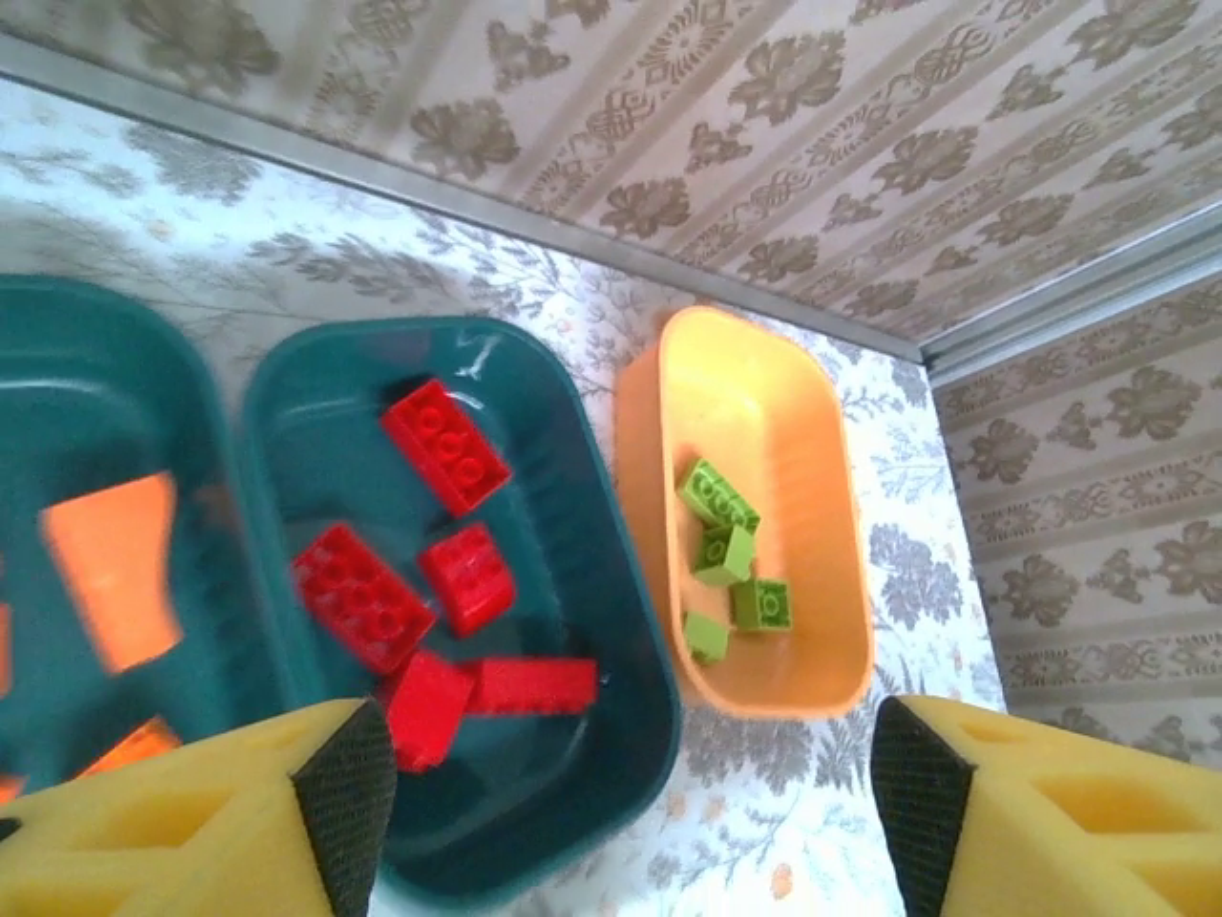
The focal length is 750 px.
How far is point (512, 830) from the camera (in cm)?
33.7
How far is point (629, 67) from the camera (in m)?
0.41
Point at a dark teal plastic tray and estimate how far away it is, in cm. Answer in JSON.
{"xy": [527, 791], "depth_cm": 36.4}
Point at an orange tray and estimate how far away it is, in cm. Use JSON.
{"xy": [722, 392], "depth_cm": 53.9}
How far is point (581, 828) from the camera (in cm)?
32.0
